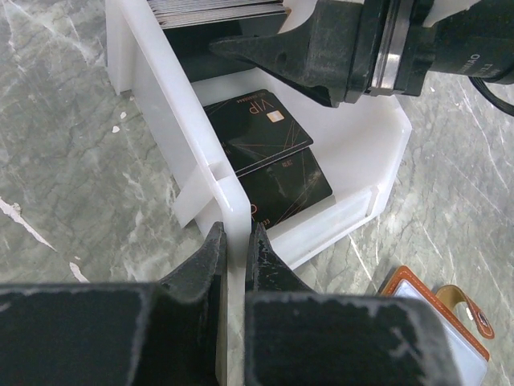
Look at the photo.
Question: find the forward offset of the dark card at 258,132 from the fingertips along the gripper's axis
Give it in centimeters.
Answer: 8.4 cm.

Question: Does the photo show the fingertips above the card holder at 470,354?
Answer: Yes.

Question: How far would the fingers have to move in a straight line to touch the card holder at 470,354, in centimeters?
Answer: Around 12.1 cm, I'd say.

